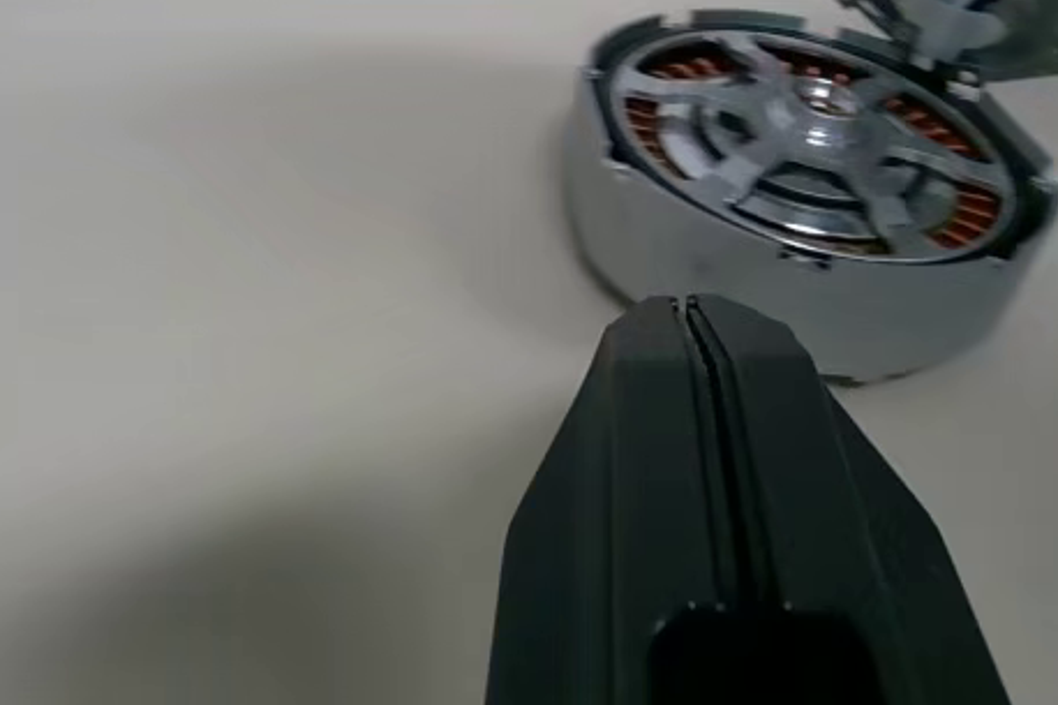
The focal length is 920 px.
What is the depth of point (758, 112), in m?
0.169
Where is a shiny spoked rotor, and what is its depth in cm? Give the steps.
Location: (791, 135)
Endpoints: (609, 76), (1012, 211)
Size in the image = √((1012 − 609)² + (211 − 76)²) = 425 px
Physical size ≈ 7.5 cm
Depth = focal length × physical size ÷ size in the image = 920 × 7.5 ÷ 425 = 16.2 cm
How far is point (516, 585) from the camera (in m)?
0.065
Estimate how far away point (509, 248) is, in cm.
17.4
